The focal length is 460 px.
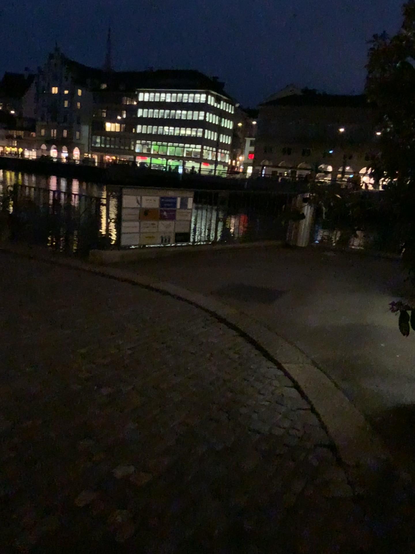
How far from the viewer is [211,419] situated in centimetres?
268

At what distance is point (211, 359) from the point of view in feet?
12.0

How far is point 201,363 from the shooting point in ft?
11.6

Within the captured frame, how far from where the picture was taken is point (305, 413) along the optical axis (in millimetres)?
2859

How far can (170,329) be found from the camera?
4.35m

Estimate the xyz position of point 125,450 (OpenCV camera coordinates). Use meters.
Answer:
(-0.40, 0.89, 2.27)

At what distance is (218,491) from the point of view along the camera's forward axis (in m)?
2.03

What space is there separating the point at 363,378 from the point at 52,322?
2.70m

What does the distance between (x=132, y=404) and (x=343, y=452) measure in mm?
1235

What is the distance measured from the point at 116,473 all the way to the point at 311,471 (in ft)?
3.07

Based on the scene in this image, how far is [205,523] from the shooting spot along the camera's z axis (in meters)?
1.81

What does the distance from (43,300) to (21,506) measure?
3292 mm

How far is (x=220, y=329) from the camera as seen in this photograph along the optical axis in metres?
4.48

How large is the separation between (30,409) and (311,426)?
1.61 meters

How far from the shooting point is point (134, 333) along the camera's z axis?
4.10m

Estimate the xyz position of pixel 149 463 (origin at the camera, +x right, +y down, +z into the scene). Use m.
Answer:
(-0.27, 0.91, 2.18)

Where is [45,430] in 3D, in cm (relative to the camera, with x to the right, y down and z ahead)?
(-83, 82, 237)
